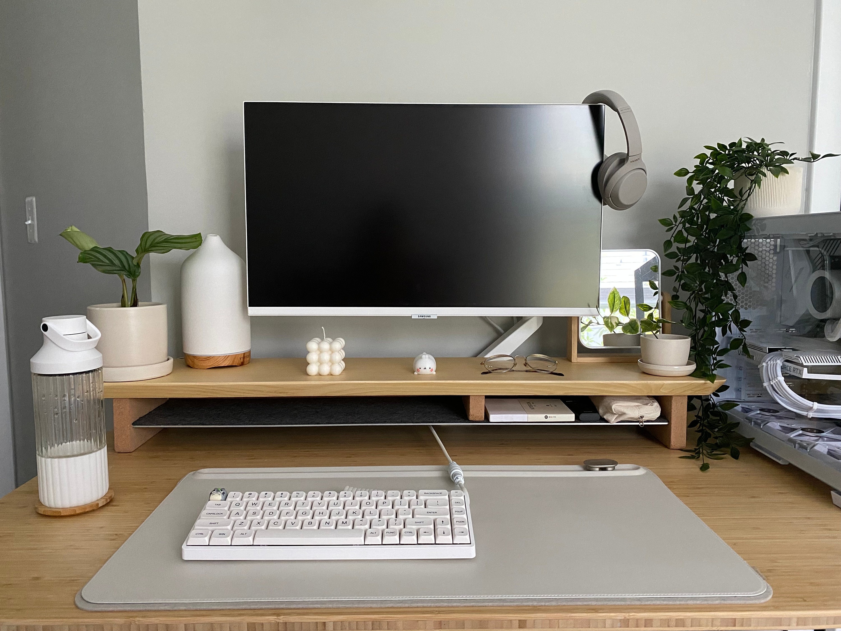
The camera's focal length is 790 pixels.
Straight-line distance, the water bottle at column 70, row 413 to the headphone at column 621, row 165: eighty-six centimetres.
The physical length of the white ceramic diffuser comes to roughly twenty-one centimetres.
The breadth of the water bottle at column 70, row 413 is about eight centimetres.
From the look of it, the white ceramic diffuser is one hundred twenty-six centimetres from the camera.
To fit around the white ceramic diffuser, the fingers should spread ten centimetres.
Of the headphone at column 621, row 165 and the water bottle at column 70, row 413, the one you would call bigger is the water bottle.
The true length of the white keyboard at column 332, row 525, not its pixel size, is thirty-one centimetres.
In the real world, the longest dimension of the monitor is about fifty-seven centimetres.
